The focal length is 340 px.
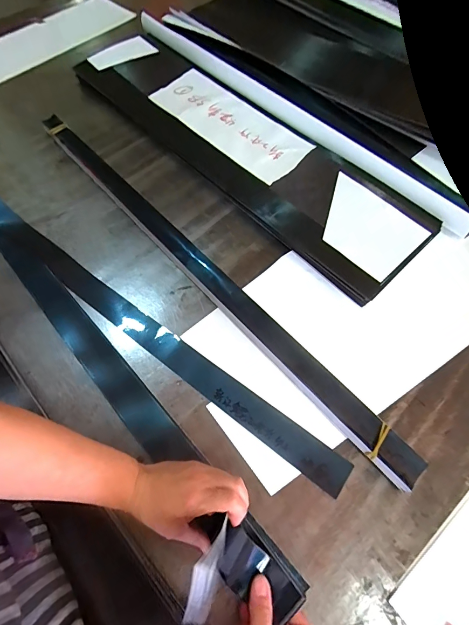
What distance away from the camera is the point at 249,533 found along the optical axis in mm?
376

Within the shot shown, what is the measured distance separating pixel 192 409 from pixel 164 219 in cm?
34.5

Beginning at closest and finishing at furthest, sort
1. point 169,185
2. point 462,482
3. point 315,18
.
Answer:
point 462,482, point 169,185, point 315,18

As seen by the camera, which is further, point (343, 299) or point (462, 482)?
point (343, 299)

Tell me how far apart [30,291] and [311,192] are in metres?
0.510

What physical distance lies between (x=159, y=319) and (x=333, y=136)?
510mm

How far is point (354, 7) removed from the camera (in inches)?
42.71

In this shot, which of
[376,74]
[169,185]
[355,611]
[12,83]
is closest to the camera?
[355,611]

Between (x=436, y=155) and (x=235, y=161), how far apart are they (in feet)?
1.376

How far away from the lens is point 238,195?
0.654 metres

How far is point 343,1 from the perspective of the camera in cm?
107.4

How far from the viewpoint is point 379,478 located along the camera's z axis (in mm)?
447

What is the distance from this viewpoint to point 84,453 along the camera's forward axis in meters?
0.349

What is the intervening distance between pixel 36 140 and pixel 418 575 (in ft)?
3.102

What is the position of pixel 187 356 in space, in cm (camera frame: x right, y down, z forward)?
(-7.1, 6.7, 51.9)

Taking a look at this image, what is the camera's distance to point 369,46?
1.217 m

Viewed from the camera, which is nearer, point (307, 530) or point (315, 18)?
point (307, 530)

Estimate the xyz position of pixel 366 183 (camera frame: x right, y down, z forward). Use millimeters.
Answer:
(249, -242, 648)

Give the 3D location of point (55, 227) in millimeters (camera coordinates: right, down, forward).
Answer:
(-322, -153, 620)

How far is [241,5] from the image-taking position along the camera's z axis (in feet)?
3.402

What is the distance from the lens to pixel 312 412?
47.9 centimetres

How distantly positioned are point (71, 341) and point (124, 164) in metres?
0.380

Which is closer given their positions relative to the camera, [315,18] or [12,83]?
[12,83]
